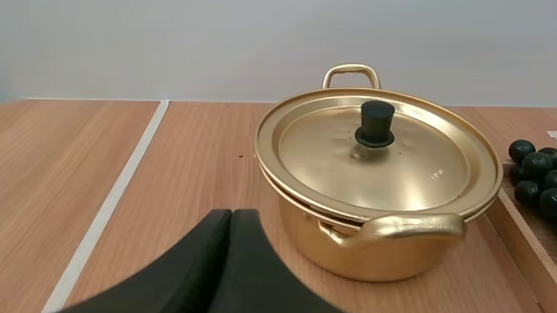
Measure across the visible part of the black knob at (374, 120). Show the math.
Real size ≈ 3.3 cm
Endpoints: (374, 147), (375, 100)
Apparent size = √((375 - 374)² + (147 - 100)²) = 47 px
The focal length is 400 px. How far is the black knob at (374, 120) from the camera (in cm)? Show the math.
Distance from the camera = focal length · real size / apparent size = 400 · 3.3 / 47 = 28.1 cm
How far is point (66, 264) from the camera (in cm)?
28.0
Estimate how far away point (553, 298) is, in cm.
24.2
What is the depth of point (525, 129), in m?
0.446
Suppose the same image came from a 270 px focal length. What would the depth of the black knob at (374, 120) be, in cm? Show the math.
Distance from the camera = focal length · real size / apparent size = 270 · 3.3 / 47 = 19.0 cm
